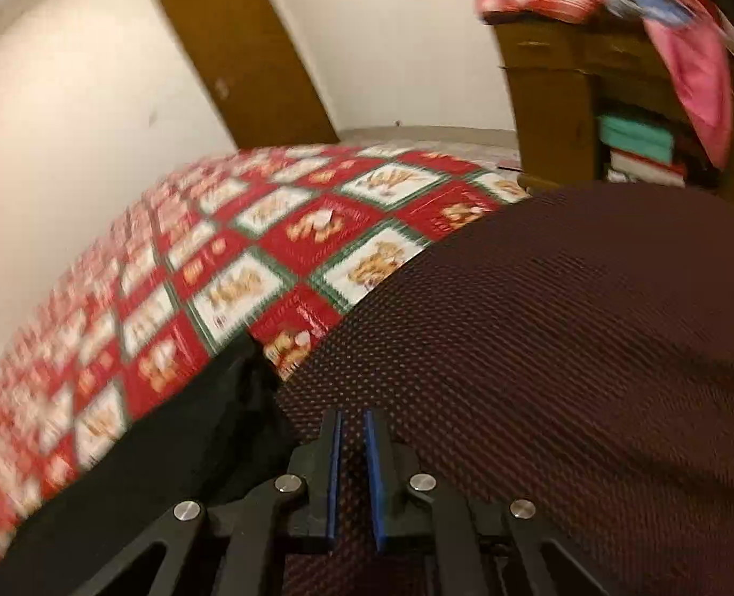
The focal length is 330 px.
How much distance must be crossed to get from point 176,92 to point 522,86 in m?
2.252

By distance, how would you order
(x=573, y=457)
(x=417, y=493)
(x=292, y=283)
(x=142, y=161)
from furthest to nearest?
(x=142, y=161)
(x=292, y=283)
(x=573, y=457)
(x=417, y=493)

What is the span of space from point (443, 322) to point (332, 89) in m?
2.917

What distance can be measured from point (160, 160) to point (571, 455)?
8.566 feet

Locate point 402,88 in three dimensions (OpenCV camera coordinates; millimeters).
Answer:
(273, -1518, 2003)

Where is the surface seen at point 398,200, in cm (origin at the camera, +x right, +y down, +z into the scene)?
(3.0, -9.1, 29.8)

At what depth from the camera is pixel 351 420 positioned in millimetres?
139

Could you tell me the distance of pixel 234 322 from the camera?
9.76 inches

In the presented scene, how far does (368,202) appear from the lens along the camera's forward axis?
307 millimetres

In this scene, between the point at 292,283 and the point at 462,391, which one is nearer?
the point at 462,391

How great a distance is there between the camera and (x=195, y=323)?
0.266 m

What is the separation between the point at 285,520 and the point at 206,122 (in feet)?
8.797

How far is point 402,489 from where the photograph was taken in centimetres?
7.4

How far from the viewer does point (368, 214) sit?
0.292 meters

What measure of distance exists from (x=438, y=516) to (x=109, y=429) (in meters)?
0.299

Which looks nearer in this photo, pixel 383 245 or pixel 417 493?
pixel 417 493

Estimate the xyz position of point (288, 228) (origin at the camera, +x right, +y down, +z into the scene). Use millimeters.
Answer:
(-77, -70, 314)

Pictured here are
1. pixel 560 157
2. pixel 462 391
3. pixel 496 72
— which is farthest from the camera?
pixel 496 72

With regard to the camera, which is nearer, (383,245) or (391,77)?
(383,245)

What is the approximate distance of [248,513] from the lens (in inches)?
2.32

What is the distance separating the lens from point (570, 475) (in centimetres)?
9.4

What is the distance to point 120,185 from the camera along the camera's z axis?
1732 mm

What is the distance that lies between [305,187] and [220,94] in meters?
2.388
